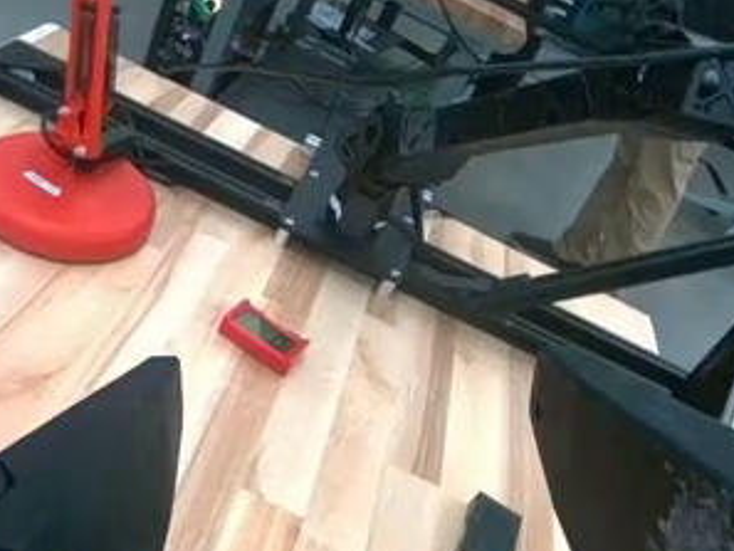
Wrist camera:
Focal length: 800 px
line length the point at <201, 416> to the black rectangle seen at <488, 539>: 20.9 centimetres
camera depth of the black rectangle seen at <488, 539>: 55.0 centimetres
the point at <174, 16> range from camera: 268.9 centimetres
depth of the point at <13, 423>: 46.6 centimetres
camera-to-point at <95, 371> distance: 52.6 centimetres
